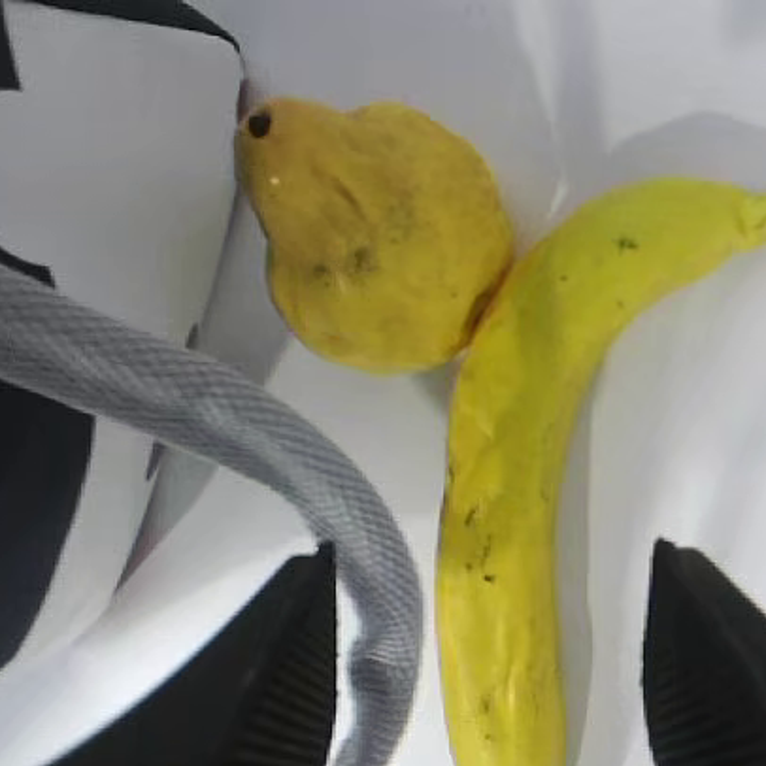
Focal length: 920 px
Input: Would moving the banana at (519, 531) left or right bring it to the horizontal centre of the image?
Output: Left.
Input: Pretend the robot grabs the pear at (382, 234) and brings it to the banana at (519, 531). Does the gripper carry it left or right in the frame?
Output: Right.
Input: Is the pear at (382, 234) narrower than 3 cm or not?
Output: No.
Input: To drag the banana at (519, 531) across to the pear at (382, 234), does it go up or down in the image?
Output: Up.
